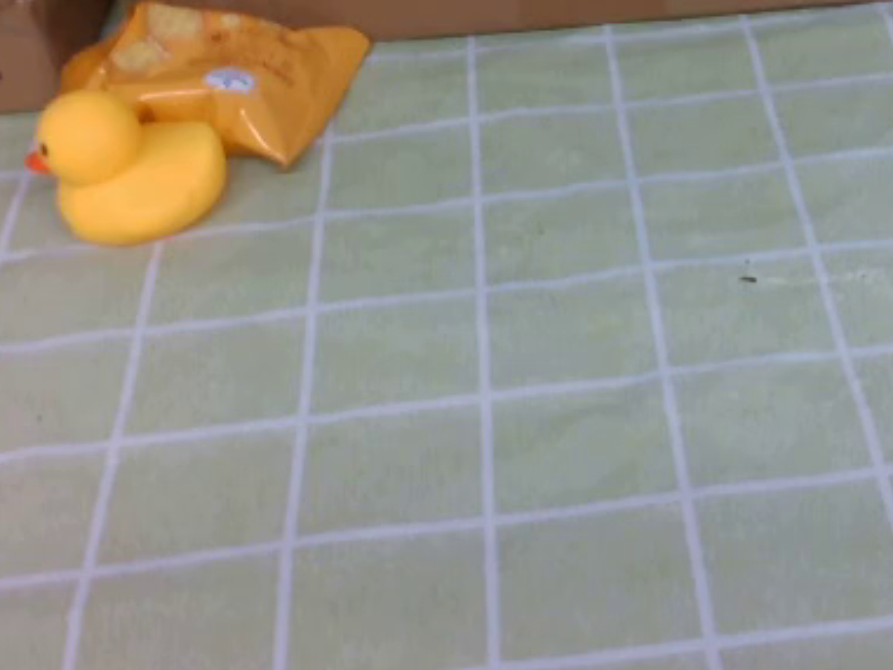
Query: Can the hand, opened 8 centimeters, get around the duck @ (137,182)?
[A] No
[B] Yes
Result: [B] Yes
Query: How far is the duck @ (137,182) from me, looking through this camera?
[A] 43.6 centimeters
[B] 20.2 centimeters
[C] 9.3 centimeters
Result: [A] 43.6 centimeters
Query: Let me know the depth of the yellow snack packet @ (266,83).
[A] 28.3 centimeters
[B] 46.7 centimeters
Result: [B] 46.7 centimeters
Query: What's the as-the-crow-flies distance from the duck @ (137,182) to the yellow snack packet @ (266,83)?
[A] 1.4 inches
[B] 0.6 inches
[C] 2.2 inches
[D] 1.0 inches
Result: [C] 2.2 inches
